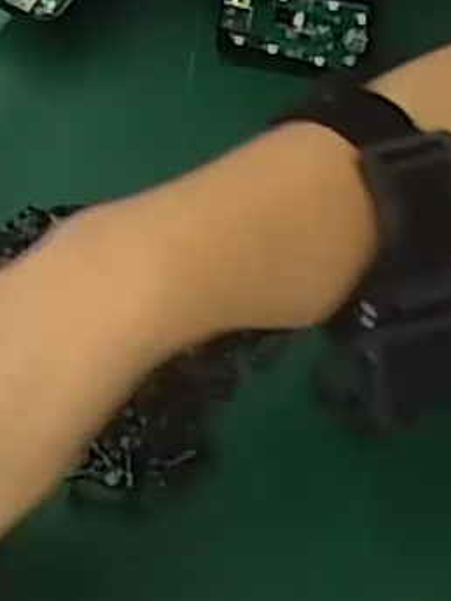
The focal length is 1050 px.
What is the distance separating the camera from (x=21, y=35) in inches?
17.71

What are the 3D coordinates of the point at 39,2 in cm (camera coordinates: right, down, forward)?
(-8.2, -13.1, 45.1)

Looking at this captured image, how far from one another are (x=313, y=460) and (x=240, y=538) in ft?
0.123

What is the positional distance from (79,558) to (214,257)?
0.137 metres

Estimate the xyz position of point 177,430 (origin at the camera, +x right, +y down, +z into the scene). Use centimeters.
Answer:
(-1.7, 4.5, 37.0)

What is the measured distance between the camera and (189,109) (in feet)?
1.511

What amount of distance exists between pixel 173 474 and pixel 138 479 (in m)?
0.012

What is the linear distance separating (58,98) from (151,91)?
0.041 metres

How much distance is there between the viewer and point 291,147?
0.302 meters

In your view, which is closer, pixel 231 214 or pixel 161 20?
pixel 231 214

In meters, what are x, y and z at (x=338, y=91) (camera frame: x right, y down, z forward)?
(0.033, -0.062, 0.308)

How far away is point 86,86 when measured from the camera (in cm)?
45.6

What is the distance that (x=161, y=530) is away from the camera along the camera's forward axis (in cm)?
36.5

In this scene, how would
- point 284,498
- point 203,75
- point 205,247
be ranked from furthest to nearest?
point 203,75 → point 284,498 → point 205,247

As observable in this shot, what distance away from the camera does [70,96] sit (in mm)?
457

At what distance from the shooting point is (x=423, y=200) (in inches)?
11.78

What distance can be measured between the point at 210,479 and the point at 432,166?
0.457 ft

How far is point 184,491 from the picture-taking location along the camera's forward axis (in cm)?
36.8

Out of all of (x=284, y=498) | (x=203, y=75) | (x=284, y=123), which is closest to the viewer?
(x=284, y=123)

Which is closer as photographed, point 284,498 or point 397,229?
point 397,229

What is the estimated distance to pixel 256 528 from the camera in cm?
36.9

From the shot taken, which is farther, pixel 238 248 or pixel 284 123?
pixel 284 123

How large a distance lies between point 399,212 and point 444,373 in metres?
0.052
